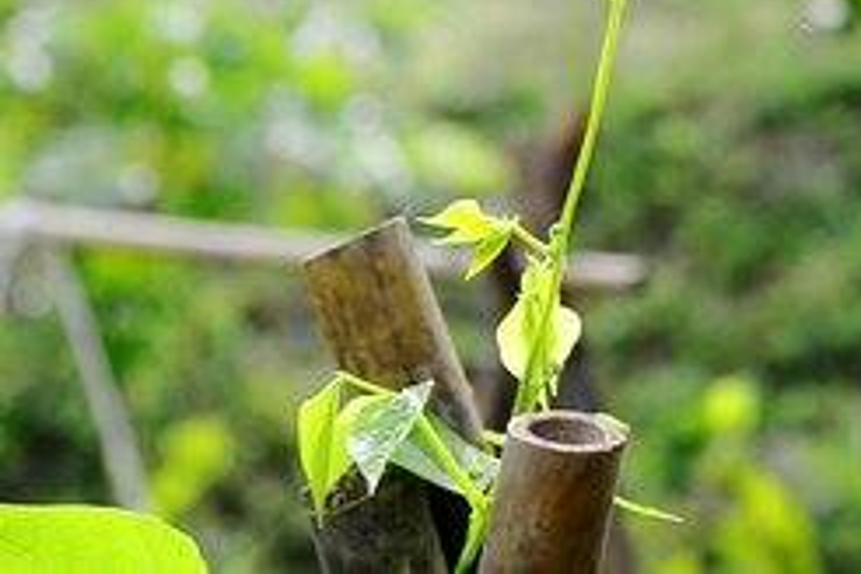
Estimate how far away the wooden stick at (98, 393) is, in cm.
277.7
